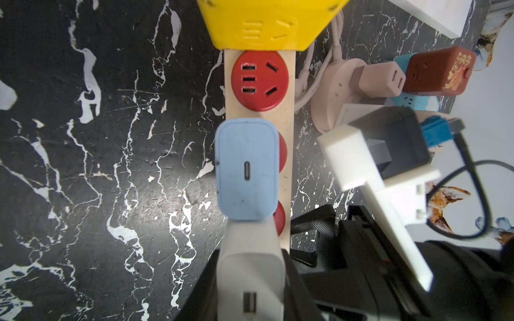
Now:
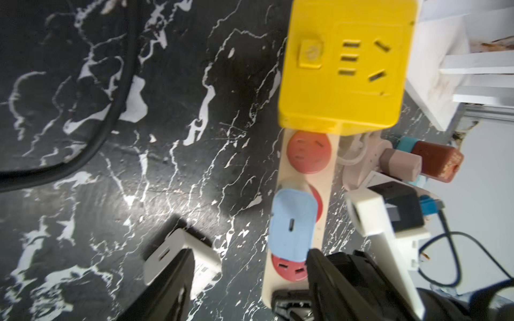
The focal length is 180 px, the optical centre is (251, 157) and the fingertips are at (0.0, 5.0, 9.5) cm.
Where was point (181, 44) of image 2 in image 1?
[22, 7]
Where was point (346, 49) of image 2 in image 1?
out of view
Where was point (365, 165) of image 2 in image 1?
[331, 101]
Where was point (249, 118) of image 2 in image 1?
[156, 76]
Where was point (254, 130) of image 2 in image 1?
[169, 90]
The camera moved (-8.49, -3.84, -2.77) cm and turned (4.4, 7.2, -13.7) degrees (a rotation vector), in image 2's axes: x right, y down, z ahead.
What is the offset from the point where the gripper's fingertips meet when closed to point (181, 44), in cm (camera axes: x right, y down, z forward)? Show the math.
Same point in image 1: (22, 7)
Lens distortion: small
Without the rotation = (22, 7) rotated by (-4.4, -7.2, 13.7) degrees = (22, -49)
Disparity in x = 22 − 181 = -159 px
Pixels from centre = 22 − 251 = -229 px
Depth = (focal length × move right − pixels from centre × move ahead) / disparity = (180 × (-8.49) − (-229) × (-2.77)) / (-159) = (-1528.2 − 634.33) / (-159) = -2162.53 / (-159) = 13.6 cm
Right of the camera ≈ -5.3 cm
Down from the camera ≈ -8.0 cm
Offset = (right, down, depth) − fingertips = (-5.3, -8.0, 13.6) − (0.0, 5.0, 9.5) = (-5.3, -13.0, 4.1) cm
If I closed now, would that point be between the fingertips? no
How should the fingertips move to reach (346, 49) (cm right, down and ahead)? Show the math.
Same point in image 1: out of view, so can't triangulate
Depth ≈ 8.6 cm
Right of the camera ≈ 4.6 cm
Down from the camera ≈ -4.9 cm
Offset = (right, down, depth) − fingertips = (4.6, -4.9, 8.6) − (0.0, 5.0, 9.5) = (4.6, -9.9, -0.9) cm
If I closed now, would that point be between the fingertips? no
